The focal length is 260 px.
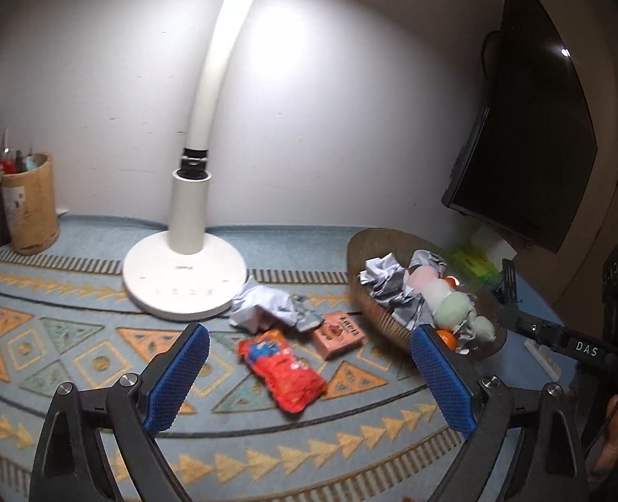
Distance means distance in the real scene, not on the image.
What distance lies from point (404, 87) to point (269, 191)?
0.278 meters

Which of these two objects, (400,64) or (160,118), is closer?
(160,118)

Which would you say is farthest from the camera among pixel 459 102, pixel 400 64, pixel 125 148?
pixel 459 102

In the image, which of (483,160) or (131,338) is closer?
(131,338)

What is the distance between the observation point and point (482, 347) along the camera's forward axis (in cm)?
25.4

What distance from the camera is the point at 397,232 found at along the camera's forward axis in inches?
17.01

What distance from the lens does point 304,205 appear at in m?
0.415

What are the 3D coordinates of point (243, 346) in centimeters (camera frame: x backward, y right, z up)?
(-22.8, -6.2, -9.0)

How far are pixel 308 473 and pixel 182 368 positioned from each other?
16.0 centimetres

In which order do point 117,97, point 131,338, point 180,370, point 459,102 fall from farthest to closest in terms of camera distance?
point 459,102
point 117,97
point 131,338
point 180,370

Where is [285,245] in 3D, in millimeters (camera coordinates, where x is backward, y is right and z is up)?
(-424, -38, 9)

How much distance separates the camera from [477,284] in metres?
0.378

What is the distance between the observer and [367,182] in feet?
1.400

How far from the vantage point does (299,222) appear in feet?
1.412

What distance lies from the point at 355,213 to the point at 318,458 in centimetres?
38.3

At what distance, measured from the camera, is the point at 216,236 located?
358 mm

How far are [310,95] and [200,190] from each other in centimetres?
19.8

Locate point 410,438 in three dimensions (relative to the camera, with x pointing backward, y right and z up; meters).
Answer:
(-0.196, 0.102, -0.187)

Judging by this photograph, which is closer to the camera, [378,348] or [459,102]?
[378,348]

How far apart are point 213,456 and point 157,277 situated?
0.199 metres

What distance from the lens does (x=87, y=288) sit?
0.219m

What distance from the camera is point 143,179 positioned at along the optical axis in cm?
30.6

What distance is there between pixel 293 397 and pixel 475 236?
23.79 inches
